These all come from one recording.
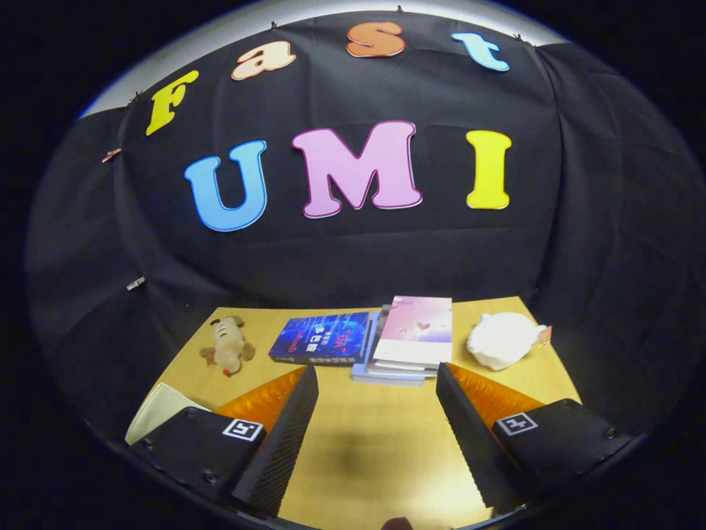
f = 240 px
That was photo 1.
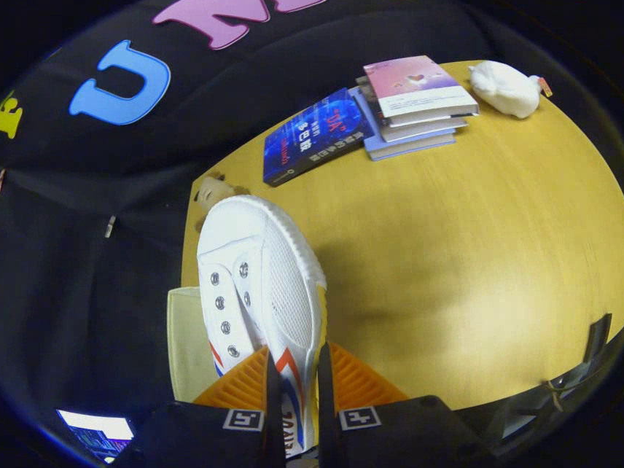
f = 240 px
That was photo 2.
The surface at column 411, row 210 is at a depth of 35 cm.
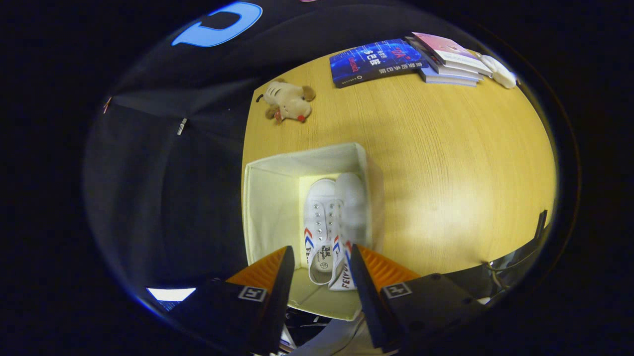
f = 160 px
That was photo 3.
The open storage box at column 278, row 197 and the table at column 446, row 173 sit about 34 cm from each other.
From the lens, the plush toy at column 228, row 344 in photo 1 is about 59 cm away.
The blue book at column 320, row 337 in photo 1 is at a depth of 59 cm.
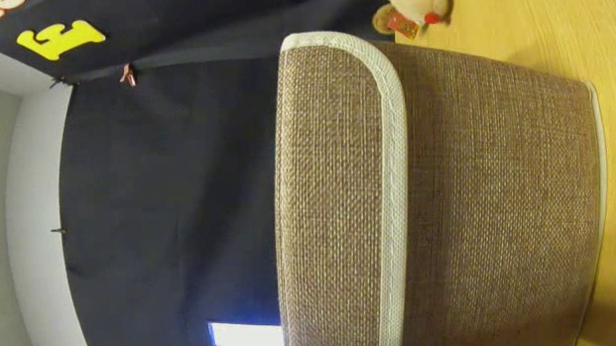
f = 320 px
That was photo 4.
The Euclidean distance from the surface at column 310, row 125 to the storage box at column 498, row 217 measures 9 cm.
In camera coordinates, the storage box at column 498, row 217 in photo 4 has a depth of 12 cm.
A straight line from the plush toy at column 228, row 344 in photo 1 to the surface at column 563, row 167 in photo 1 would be 123 cm long.
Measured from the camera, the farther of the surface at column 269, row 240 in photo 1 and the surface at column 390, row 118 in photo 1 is the surface at column 269, row 240 in photo 1.
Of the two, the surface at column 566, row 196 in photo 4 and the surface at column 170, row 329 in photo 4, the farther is the surface at column 170, row 329 in photo 4.
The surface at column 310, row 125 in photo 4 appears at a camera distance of 11 cm.
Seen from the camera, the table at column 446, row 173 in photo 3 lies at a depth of 24 cm.
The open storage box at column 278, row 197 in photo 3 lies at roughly 33 cm from the camera.
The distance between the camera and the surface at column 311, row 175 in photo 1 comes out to 65 cm.
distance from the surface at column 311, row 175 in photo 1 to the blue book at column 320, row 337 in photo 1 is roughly 51 cm
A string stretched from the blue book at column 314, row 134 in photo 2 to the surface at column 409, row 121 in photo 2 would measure 19 cm.
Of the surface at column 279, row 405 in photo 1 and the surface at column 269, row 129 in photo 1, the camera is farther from the surface at column 269, row 129 in photo 1.
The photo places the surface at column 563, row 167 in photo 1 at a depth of 50 cm.
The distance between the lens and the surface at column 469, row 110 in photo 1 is 49 cm.
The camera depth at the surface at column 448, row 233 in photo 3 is 22 cm.
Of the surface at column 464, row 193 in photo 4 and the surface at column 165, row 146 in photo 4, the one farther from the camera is the surface at column 165, row 146 in photo 4.
